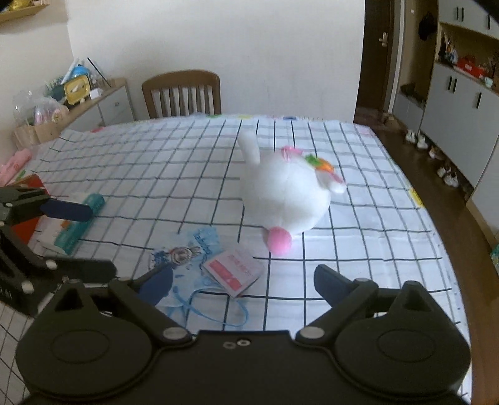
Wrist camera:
Can I get the width of the packet, in cm? Round it. Just the number. -> 5
Can you tell how far the wooden chair is from the camera, in cm? Round it. Just the number. -> 107
Estimate the camera's range to the packet. Answer in cm. Round it. Just the number. -> 23
Next, the distance between the packet at (x=232, y=269) and the wooden chair at (x=182, y=93). Answer in cm. Round it. Just the number. -> 113
